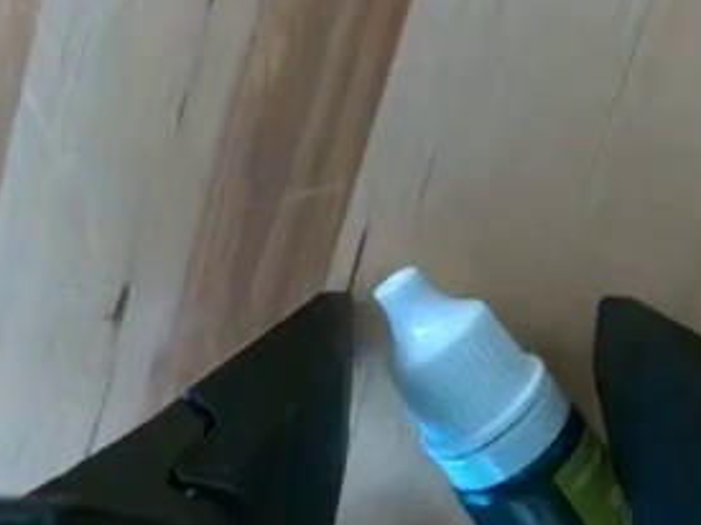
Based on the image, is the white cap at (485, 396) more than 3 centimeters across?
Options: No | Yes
No
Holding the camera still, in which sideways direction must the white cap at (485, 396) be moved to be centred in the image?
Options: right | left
left
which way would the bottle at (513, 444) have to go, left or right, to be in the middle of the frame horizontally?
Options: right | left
left
